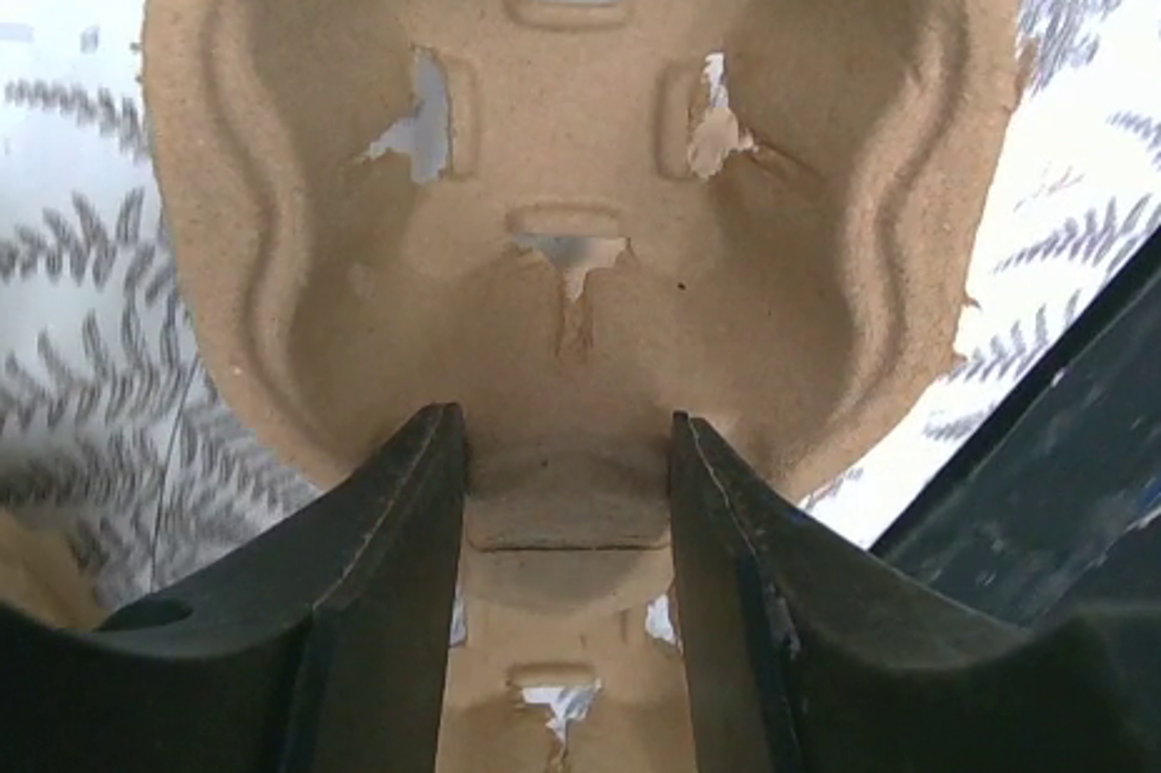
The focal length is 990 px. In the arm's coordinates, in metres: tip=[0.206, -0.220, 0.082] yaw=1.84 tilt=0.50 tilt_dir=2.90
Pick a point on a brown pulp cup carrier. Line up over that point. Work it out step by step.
Brown pulp cup carrier: at (631, 251)
Where the gripper would land: (566, 435)
Error right in the image: about 0.021 m
Error up in the image: about 0.015 m
Image right, in the arm's axes = (cos(yaw), sin(yaw)) = (cos(1.84), sin(1.84)) = (-0.266, 0.964)
Image up, in the arm's axes = (-sin(yaw), cos(yaw)) = (-0.964, -0.266)
Move = error right * image right + error up * image up = 0.021 * (-0.266, 0.964) + 0.015 * (-0.964, -0.266) = (-0.020, 0.016) m
Target = tip + move = (0.206, -0.220) + (-0.020, 0.016) = (0.186, -0.204) m
Distance to move = sqrt((-0.020)^2 + 0.016^2) = 0.026 m
Lined up to begin with (within 0.02 m)? 0.026 >= 0.02, so no
